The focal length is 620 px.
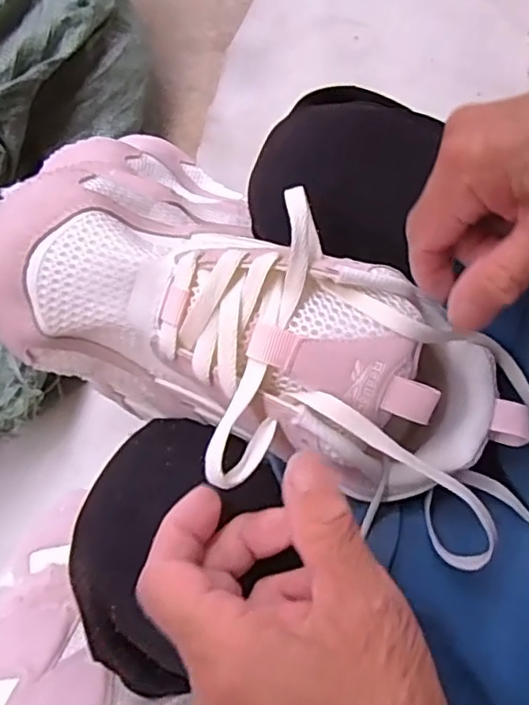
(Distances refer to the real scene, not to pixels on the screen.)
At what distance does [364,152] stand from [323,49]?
59.9cm

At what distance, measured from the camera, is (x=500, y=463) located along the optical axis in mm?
339

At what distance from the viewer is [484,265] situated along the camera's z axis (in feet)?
0.753

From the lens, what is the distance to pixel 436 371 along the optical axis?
31.2 cm

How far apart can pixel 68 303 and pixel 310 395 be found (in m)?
0.107

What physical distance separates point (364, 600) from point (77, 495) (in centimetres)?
38.5

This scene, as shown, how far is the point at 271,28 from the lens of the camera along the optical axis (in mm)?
806

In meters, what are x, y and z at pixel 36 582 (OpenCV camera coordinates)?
(-0.141, 0.139, 0.465)

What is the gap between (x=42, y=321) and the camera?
275mm

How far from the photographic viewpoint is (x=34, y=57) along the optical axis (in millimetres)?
655

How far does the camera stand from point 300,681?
0.669 ft

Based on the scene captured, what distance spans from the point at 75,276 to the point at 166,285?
0.121 ft

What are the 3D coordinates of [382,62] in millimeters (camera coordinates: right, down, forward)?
(169, -414, 806)

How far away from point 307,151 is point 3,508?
604 millimetres

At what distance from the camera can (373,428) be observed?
0.257 m

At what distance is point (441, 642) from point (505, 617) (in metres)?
0.035

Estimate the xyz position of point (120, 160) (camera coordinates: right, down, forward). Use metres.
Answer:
(-0.088, -0.125, 0.392)

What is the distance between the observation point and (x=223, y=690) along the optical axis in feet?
0.681
